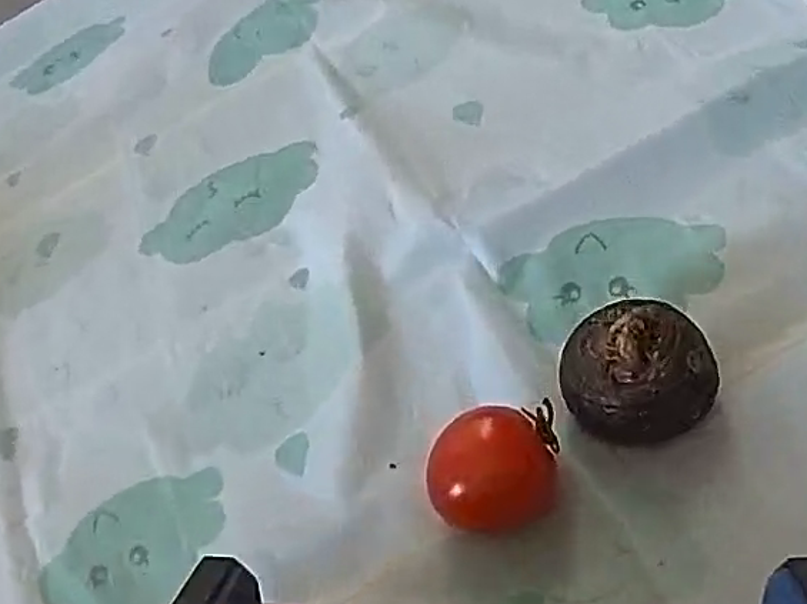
<question>Always grabbing the rightmost remaining item in view, which of the red tomato at <494, 467> or the dark wrinkled fruit at <637, 371> gets picked second?</question>
<answer>the red tomato</answer>
<question>In pixel coordinates, is x of the dark wrinkled fruit at <637, 371> minus x of the red tomato at <494, 467> negative or positive?</question>
<answer>positive</answer>
<question>Which of the dark wrinkled fruit at <637, 371> or the red tomato at <494, 467> sits with a smaller gap to the image's upper border?</question>
<answer>the dark wrinkled fruit</answer>
